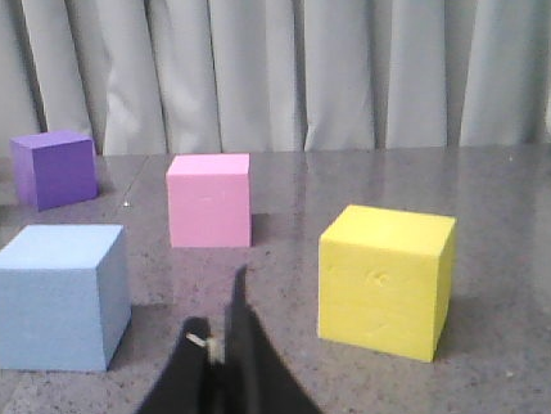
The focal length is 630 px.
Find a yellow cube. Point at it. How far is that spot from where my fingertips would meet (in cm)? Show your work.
Where the fingertips would meet: pixel (226, 363), depth: about 11.7 cm
Yellow cube: pixel (387, 261), depth: about 32.5 cm
Forward = object depth - fingertip depth = 32.5 - 11.7 = 20.8 cm
Right of the fingertips: about 8.8 cm
Down from the fingertips: about 0.5 cm
Total distance = sqrt(forward^2 + right^2 + down^2) = sqrt(20.8^2 + 8.8^2 + 0.5^2) = 22.6 cm
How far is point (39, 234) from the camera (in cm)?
36.2
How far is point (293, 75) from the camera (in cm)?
75.7
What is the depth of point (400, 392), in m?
0.306
